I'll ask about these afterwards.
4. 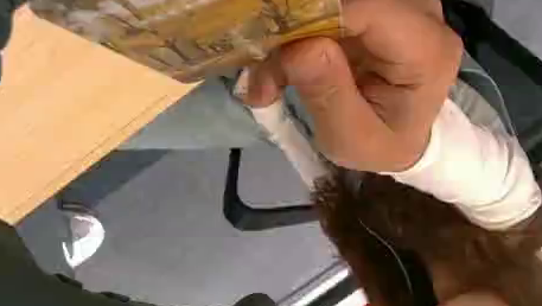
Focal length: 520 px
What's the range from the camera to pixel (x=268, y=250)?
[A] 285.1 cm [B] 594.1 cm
A
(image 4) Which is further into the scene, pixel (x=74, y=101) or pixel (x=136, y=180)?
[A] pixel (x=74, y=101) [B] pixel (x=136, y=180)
B
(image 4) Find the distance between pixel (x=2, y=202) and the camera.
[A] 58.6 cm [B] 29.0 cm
A
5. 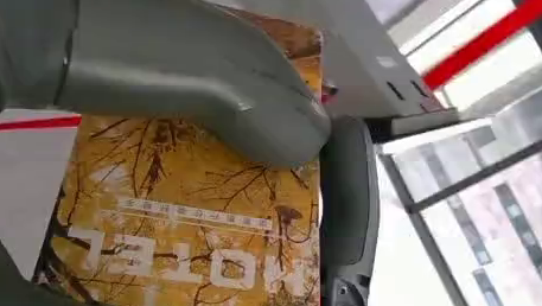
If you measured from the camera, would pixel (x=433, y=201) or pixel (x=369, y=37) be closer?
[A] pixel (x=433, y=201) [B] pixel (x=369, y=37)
B
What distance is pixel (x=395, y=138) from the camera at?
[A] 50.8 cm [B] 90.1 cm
B
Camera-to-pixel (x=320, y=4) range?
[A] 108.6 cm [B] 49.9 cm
A
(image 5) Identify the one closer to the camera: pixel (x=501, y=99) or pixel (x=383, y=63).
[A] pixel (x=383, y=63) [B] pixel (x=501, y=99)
A
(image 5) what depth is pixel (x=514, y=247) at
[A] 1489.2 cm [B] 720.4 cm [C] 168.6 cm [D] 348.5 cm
D
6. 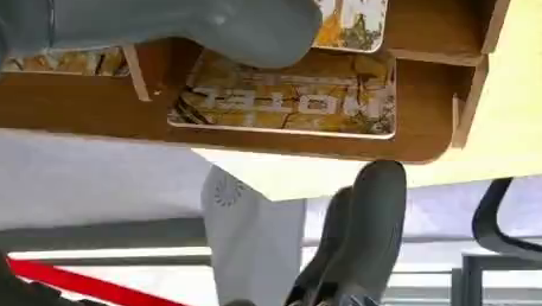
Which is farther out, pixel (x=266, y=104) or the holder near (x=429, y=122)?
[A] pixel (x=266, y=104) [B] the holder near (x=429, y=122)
B
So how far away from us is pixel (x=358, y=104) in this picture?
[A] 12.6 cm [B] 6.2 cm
A
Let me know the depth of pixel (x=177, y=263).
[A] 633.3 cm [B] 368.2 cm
B
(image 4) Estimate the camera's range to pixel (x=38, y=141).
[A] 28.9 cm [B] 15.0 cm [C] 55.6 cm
C
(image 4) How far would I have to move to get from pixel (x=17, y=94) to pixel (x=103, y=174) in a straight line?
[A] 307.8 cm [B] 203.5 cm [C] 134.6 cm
C
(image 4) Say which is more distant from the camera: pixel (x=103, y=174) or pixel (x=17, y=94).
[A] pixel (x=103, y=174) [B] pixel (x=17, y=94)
A
